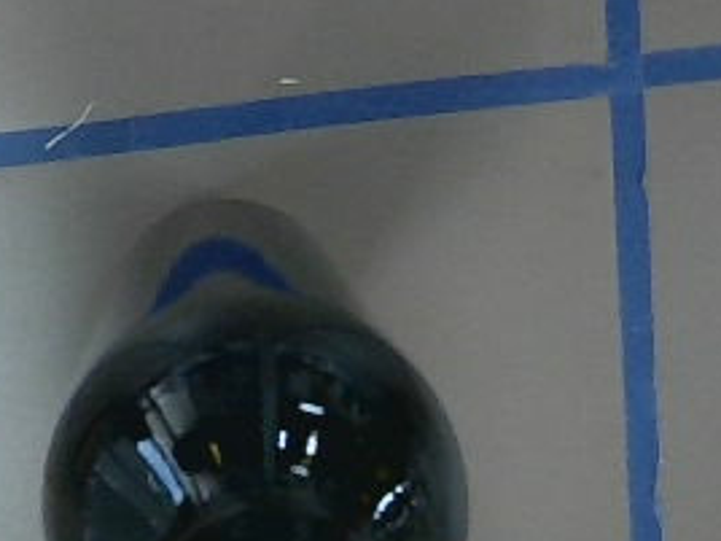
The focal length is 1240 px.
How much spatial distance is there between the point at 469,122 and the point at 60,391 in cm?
14.4

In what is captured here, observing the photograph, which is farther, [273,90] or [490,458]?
[490,458]

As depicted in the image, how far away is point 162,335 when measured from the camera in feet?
0.676

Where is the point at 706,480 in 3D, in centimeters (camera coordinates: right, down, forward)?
(10.4, 6.4, 39.7)

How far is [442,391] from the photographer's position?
380mm

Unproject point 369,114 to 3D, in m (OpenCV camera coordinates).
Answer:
(0.002, -0.045, 0.362)

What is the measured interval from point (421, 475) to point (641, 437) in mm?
203

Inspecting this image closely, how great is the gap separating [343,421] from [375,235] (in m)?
0.176

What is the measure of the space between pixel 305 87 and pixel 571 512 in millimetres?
153

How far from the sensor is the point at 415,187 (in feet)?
1.207

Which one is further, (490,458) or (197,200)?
(490,458)

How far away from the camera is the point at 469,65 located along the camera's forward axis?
364 millimetres

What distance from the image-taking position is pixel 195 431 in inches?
7.55

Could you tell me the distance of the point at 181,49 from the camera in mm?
351

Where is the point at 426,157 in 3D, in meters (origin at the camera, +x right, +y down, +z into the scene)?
(0.019, -0.033, 0.367)

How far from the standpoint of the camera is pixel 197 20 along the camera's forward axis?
1.150 ft

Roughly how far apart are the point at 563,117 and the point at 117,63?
0.424 feet

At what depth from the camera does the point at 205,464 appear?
188 mm

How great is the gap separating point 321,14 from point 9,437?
0.507 ft

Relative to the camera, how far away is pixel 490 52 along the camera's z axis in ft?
1.195
